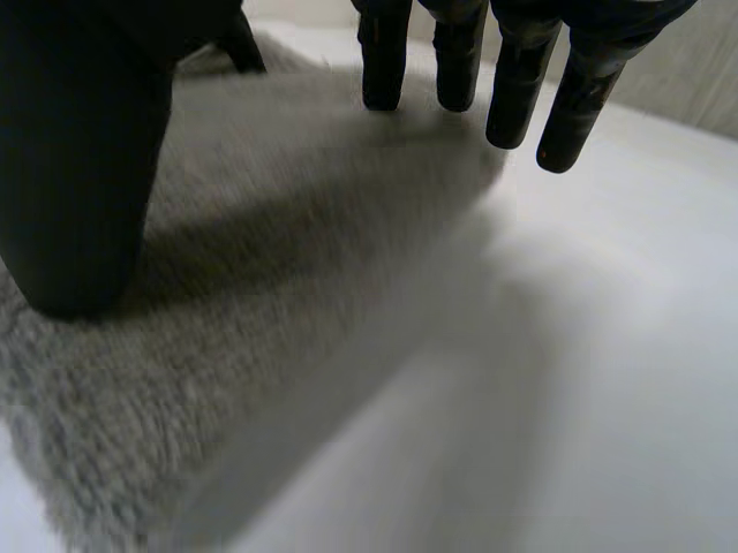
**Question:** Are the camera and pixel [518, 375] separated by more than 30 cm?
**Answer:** No.

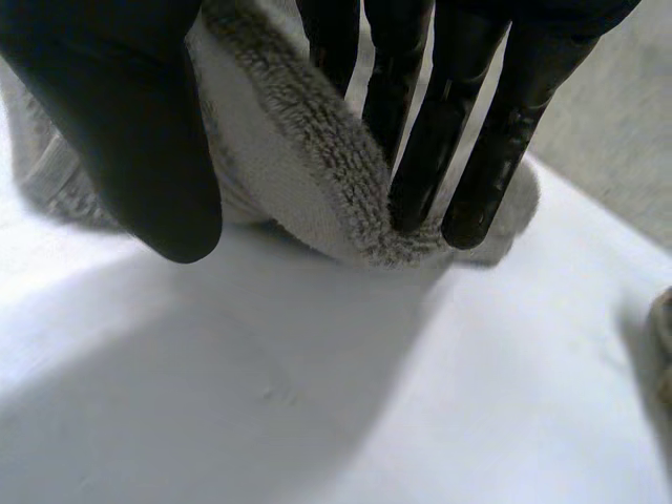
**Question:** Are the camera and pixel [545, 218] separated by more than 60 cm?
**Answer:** No.

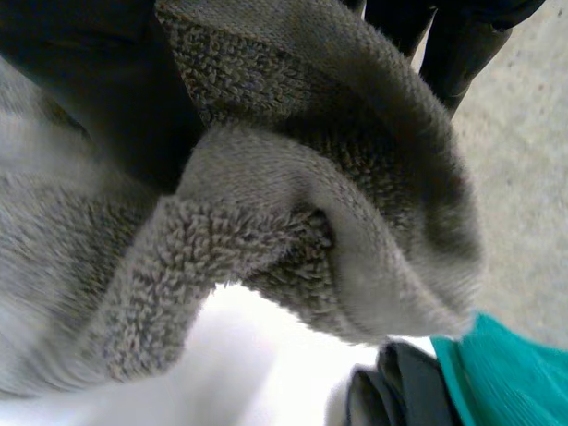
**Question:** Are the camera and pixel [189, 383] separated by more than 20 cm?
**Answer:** Yes.

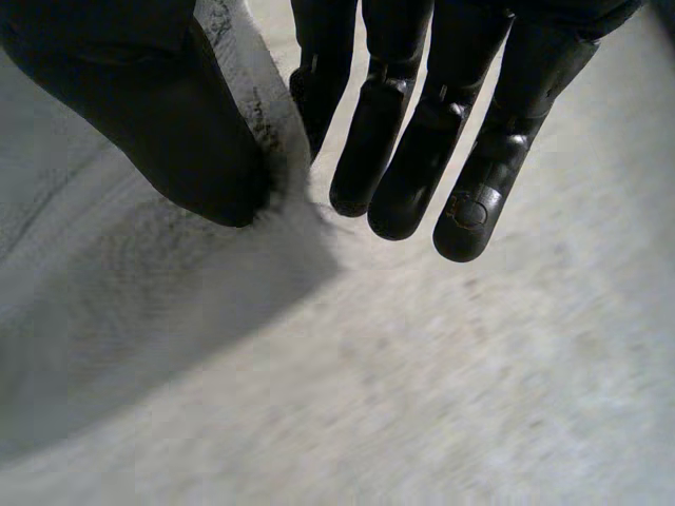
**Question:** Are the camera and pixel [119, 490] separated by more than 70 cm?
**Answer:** No.

